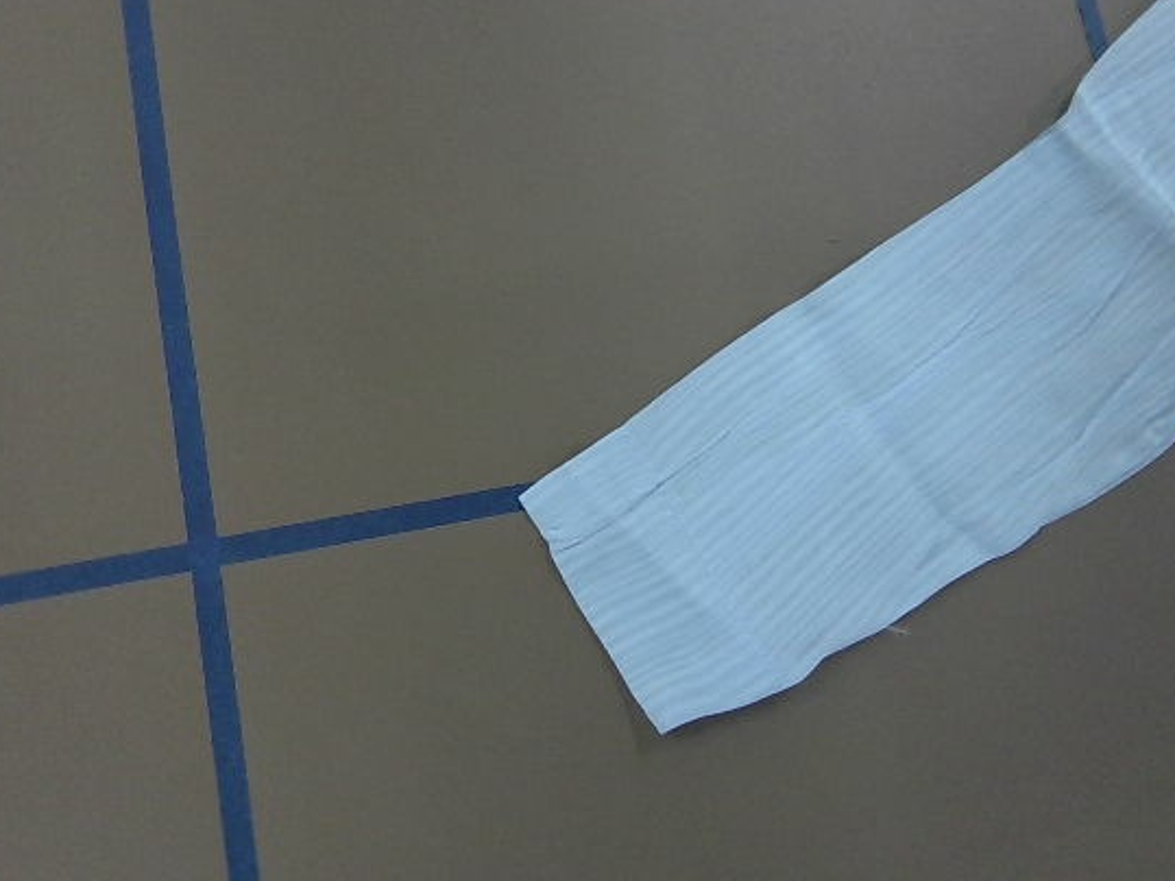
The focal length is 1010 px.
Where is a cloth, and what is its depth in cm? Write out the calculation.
Location: (1001, 363)
Opposite edges: (892, 241), (1094, 499)
Apparent size = √((1094 - 892)² + (499 - 241)²) = 328 px
Physical size ≈ 13.1 cm
Distance = focal length × physical size / apparent size = 1010 × 13.1 / 328 = 40.3 cm
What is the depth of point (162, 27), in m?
0.393
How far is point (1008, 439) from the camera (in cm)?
40.6
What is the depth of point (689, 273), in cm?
40.3
